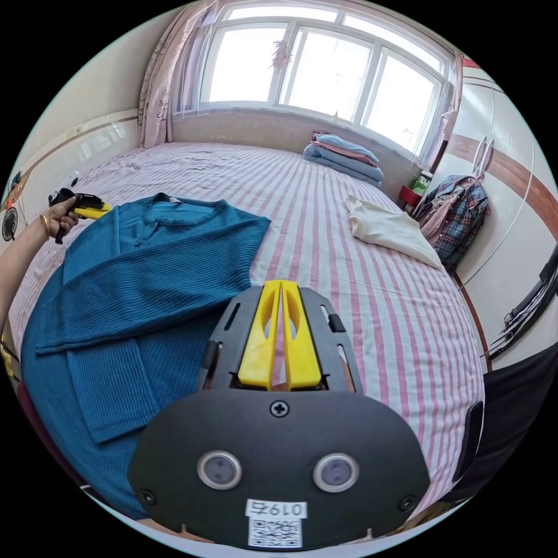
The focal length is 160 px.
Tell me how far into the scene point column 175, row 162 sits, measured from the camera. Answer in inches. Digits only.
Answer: 29.1
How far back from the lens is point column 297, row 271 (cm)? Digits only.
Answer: 31.2
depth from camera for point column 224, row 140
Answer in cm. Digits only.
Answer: 137.7
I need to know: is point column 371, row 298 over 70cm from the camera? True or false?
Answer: false
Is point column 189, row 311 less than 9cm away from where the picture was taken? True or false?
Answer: false
